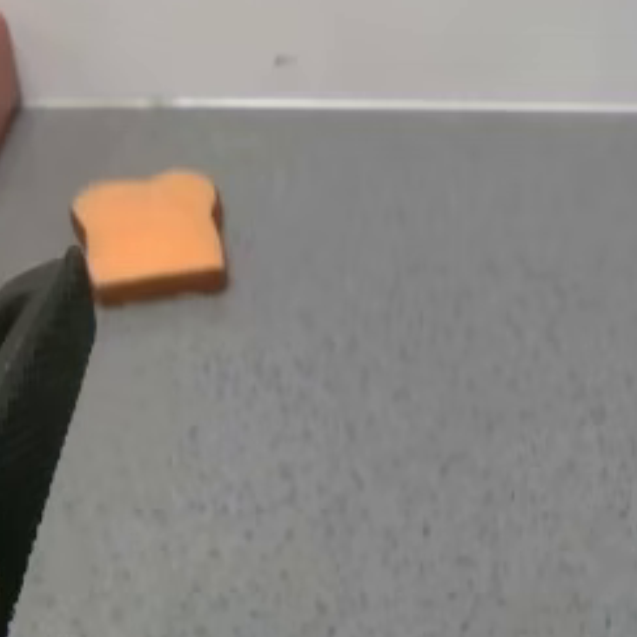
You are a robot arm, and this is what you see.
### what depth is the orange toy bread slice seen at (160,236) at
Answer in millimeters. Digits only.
529

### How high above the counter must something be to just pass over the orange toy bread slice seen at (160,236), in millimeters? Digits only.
24

